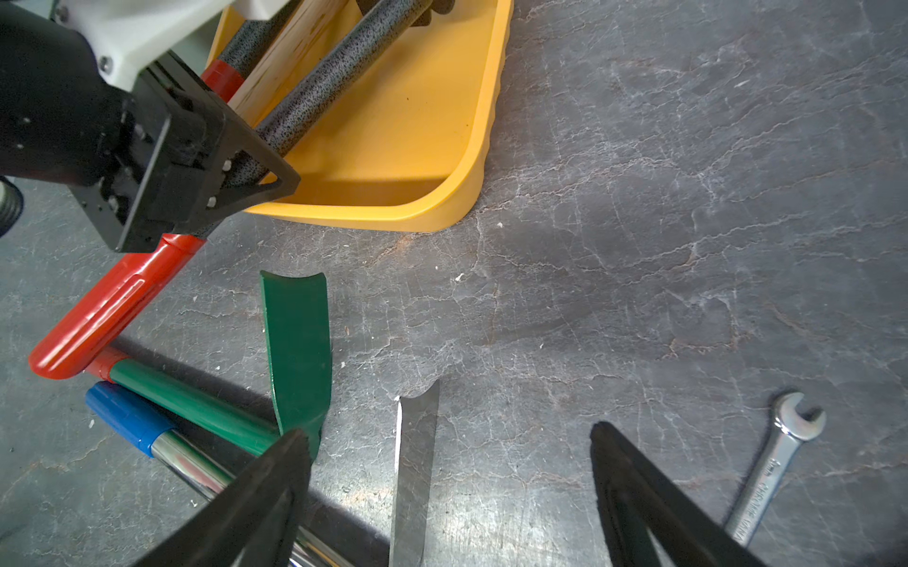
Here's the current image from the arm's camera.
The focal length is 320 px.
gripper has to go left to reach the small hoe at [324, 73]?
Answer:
yes
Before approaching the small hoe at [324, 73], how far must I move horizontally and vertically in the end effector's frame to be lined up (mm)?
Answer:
82 left; 105 up
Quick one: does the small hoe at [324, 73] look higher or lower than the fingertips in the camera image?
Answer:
higher
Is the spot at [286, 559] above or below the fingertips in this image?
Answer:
below
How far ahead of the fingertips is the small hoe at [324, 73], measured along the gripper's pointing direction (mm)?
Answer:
179
